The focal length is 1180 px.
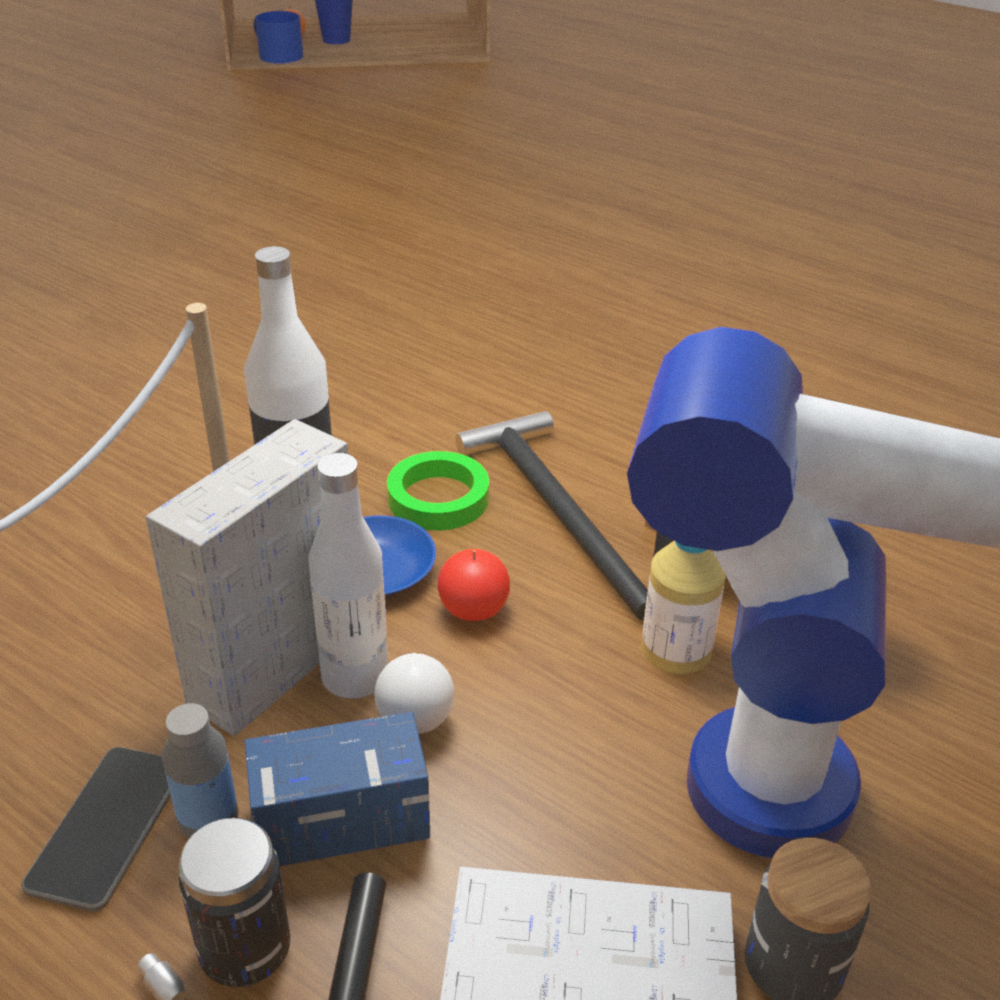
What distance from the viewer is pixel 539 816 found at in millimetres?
939

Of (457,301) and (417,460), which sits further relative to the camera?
(457,301)

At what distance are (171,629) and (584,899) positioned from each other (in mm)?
393

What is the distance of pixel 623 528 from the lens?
4.020ft

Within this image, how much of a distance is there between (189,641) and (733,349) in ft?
1.620

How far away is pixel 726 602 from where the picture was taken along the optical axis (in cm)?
113.9

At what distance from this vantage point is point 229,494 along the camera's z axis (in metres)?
0.917

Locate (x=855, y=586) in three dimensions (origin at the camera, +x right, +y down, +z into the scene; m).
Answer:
(0.240, 0.058, 0.800)

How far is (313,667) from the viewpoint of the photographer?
1060 mm

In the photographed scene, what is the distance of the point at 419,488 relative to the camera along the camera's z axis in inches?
50.14

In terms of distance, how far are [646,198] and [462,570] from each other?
1002 millimetres

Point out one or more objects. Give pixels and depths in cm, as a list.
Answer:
- bottle (347, 586): 95.4 cm
- box (244, 574): 92.6 cm

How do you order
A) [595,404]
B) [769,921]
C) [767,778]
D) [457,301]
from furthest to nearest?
[457,301] > [595,404] > [767,778] > [769,921]

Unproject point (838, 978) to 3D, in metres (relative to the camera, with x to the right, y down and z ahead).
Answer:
(0.227, 0.321, 0.795)

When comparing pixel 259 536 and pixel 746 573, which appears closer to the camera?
pixel 746 573

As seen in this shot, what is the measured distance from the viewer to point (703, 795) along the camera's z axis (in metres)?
0.920

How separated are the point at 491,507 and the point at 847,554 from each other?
1.629 ft

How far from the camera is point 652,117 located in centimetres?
216.2
